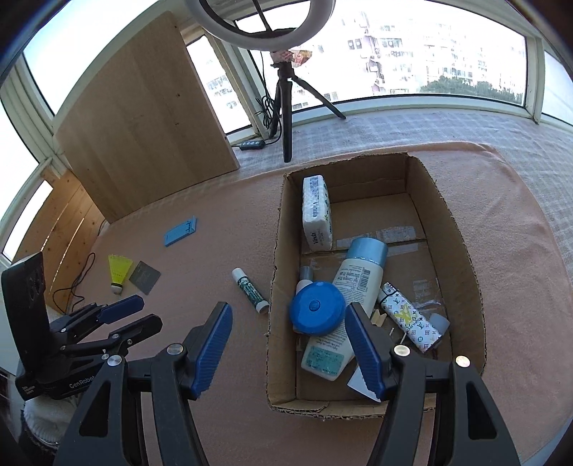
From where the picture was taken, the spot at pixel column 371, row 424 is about 5.8 inches away.
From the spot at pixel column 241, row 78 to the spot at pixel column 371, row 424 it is 23.3 inches.
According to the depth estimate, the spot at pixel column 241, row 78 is 14.1 inches from the camera.
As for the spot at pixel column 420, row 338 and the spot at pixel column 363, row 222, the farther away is the spot at pixel column 363, row 222.
